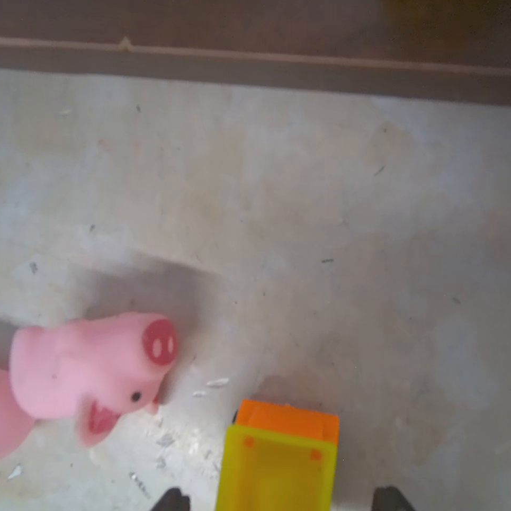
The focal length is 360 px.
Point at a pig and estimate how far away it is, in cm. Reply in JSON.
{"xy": [87, 368], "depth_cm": 8.9}
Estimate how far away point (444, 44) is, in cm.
6.1
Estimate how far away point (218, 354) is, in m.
0.114
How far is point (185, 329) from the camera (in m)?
0.115
